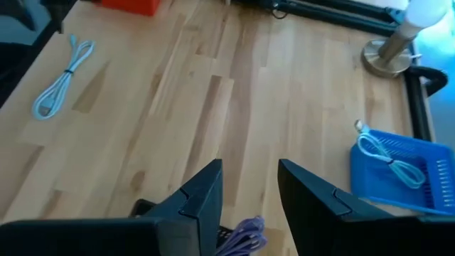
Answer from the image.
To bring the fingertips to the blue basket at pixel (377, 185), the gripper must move 23.9 cm to the right, 17.5 cm down and 23.9 cm forward.
